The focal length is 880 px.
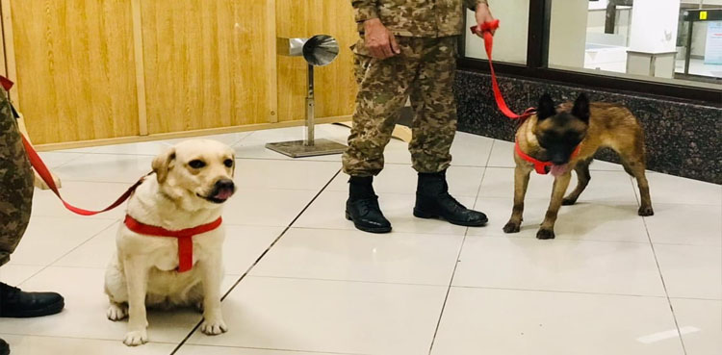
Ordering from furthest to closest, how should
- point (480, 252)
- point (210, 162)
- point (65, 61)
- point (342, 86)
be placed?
point (342, 86) > point (65, 61) > point (480, 252) > point (210, 162)

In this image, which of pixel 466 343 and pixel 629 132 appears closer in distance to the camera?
pixel 466 343

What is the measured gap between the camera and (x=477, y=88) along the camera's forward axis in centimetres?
537

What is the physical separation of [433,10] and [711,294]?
142 centimetres

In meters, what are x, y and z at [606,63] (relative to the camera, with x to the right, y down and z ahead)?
(1.37, -0.63, 4.91)

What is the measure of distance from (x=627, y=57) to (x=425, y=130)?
1.78 metres

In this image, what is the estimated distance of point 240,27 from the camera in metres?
4.79

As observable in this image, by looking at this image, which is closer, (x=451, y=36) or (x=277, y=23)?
(x=451, y=36)

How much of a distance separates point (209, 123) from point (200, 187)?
8.65 feet

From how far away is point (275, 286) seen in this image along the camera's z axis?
2.92 m

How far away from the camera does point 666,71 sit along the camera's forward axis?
15.2 ft

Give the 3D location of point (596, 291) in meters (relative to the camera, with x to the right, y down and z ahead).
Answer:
(0.77, 0.37, 2.89)

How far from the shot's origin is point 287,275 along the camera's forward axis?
119 inches

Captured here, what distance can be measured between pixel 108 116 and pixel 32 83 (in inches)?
16.5

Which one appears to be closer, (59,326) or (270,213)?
(59,326)

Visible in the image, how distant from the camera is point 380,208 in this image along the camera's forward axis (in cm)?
384

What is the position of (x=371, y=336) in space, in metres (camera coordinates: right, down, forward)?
(0.03, 0.45, 2.53)

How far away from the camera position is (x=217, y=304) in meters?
2.51

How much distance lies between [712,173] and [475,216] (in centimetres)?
147

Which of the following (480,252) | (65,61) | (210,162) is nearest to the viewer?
(210,162)

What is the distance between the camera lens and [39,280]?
9.74 feet

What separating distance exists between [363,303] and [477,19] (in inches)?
50.1

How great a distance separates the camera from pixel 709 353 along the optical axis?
8.00 ft
